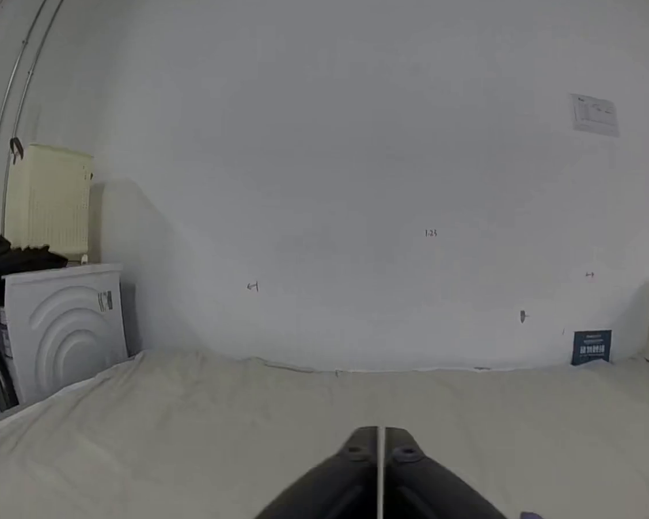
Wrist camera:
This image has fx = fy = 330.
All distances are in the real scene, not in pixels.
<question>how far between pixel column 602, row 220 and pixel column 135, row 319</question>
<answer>2031 mm</answer>
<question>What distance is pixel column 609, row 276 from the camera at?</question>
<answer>904 mm</answer>
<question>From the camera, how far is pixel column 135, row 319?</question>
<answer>1399 mm</answer>
